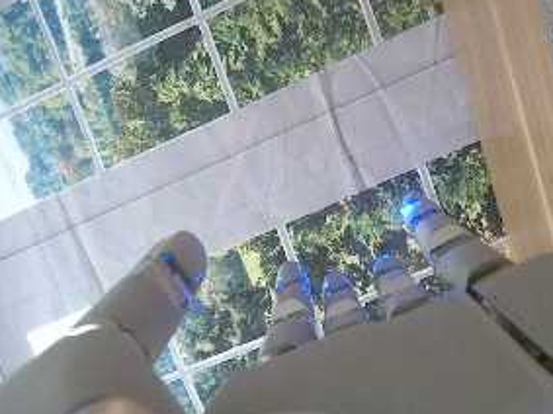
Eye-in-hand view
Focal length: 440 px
I'd like the distance from the camera to the point at (520, 196). Use inches.
Answer: Roughly 16.7 inches.
So how far away from us is the point at (196, 336) in this picture (inches)?
Answer: Roughly 24.4 inches.
What is the direct line distance between the point at (200, 190) and the point at (520, 196) (inches)?
Answer: Roughly 15.4 inches.
What is the Euclidean distance between the point at (368, 243) and the point at (329, 96) (inches)?
Answer: Roughly 7.1 inches.
Let me know the depth of the point at (364, 217). Use inches.
Answer: Roughly 22.1 inches.
